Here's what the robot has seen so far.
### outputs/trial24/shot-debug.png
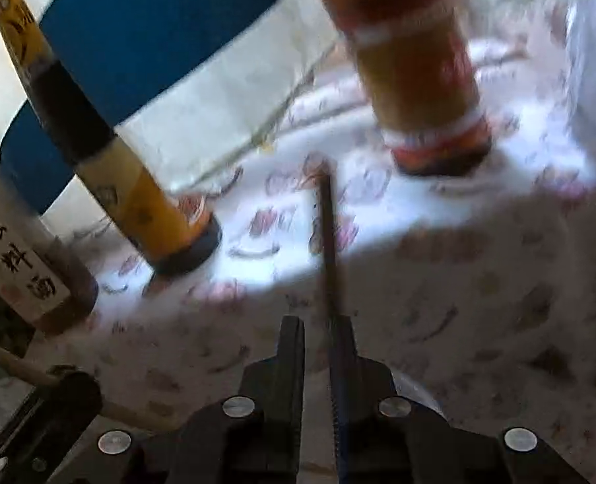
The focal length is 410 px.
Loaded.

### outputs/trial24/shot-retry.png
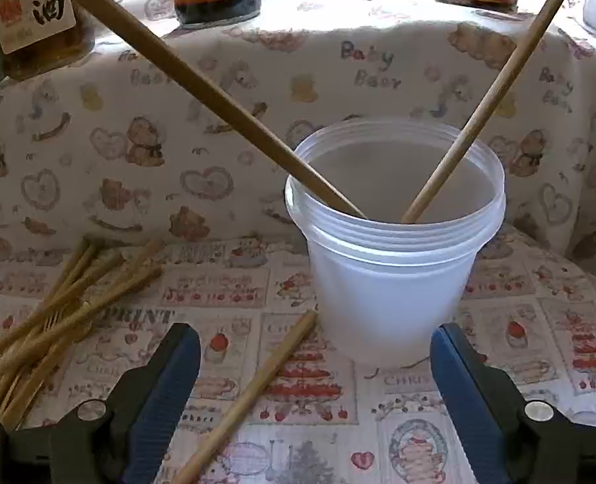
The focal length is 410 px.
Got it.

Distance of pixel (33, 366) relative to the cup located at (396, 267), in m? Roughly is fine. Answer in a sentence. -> Going straight from the cup located at (396, 267) to pixel (33, 366) covers 0.23 m.
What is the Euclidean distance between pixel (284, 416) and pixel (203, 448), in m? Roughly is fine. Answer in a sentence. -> distance from pixel (284, 416) to pixel (203, 448) is roughly 0.04 m
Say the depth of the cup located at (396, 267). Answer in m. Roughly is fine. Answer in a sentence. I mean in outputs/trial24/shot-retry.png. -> The cup located at (396, 267) has a depth from the camera of 0.15 m.
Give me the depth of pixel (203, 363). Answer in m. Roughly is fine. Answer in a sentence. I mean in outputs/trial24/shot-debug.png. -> Looking through the camera, pixel (203, 363) is about 0.26 m away.
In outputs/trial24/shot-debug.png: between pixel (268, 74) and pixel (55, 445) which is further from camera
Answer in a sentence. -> Between pixel (268, 74) and pixel (55, 445), the greater distance from the camera belongs to pixel (268, 74).
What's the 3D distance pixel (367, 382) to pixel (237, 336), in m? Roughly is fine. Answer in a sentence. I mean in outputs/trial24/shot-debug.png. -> Pixel (367, 382) and pixel (237, 336) are 0.16 m apart.
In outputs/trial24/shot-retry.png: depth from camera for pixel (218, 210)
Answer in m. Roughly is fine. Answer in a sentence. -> From the look of it, pixel (218, 210) is 0.28 m from the camera.
